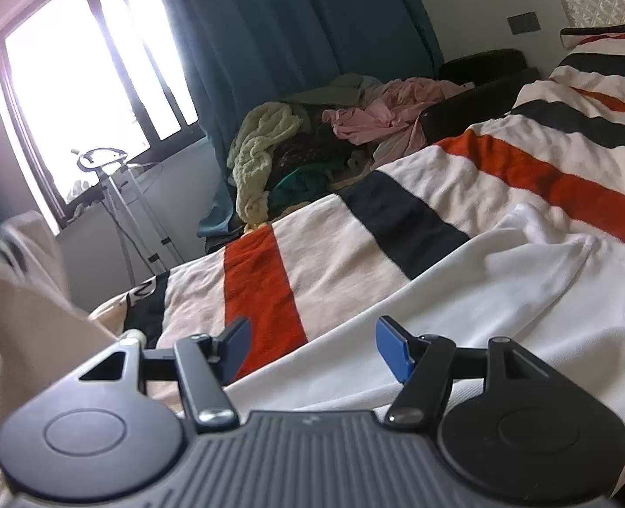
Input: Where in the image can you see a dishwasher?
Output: Not in view
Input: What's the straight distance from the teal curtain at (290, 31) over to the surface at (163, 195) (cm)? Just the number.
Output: 104
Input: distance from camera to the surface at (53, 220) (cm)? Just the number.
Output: 144
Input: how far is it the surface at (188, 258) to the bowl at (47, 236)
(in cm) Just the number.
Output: Bowl not found
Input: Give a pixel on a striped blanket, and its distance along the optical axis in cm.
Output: (395, 219), 42 cm
